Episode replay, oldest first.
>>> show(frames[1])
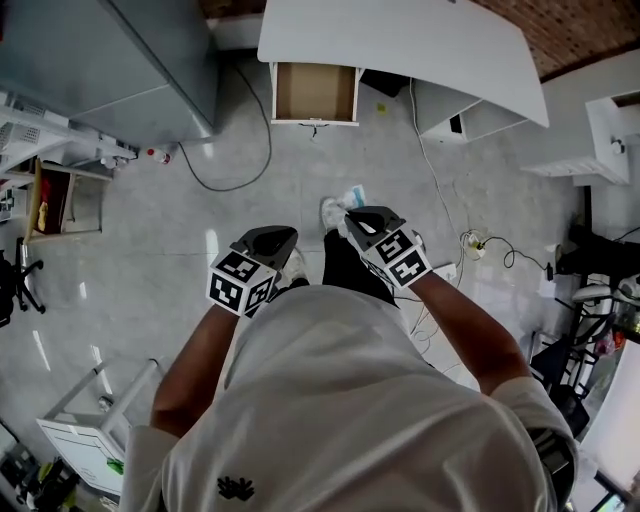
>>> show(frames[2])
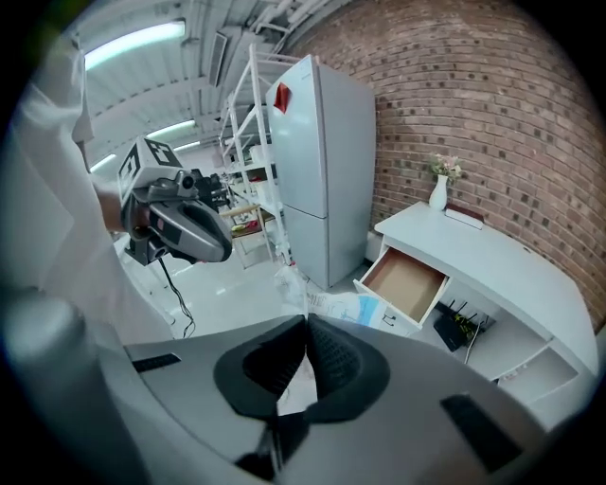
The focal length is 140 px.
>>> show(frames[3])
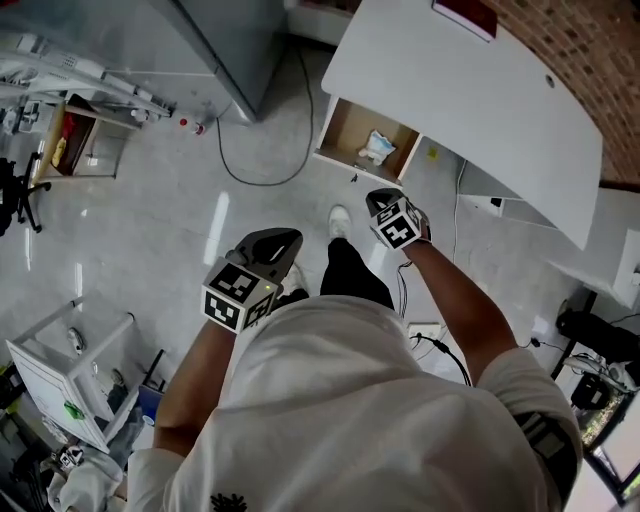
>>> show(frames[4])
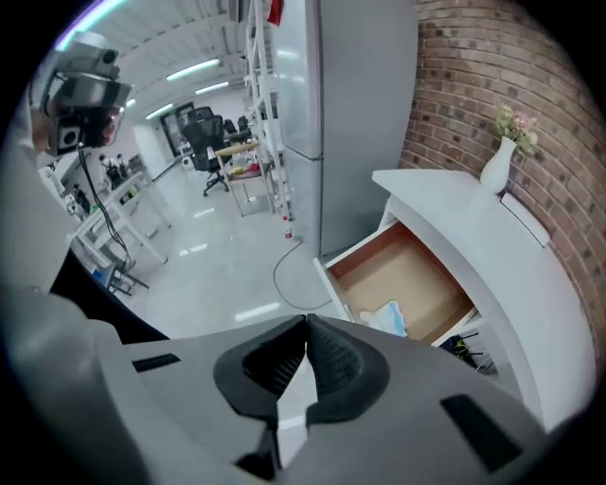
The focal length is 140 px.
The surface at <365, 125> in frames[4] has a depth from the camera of 0.5m.
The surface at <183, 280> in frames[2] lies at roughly 1.5m from the camera.
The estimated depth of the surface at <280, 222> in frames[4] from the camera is 1.5m.
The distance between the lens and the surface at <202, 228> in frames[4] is 1.5m.
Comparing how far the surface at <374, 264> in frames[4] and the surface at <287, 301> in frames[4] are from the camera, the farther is the surface at <287, 301> in frames[4].
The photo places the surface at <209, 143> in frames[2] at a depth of 4.3m.
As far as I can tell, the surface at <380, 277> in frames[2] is 0.7m from the camera.
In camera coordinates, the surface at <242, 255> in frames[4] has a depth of 1.2m.
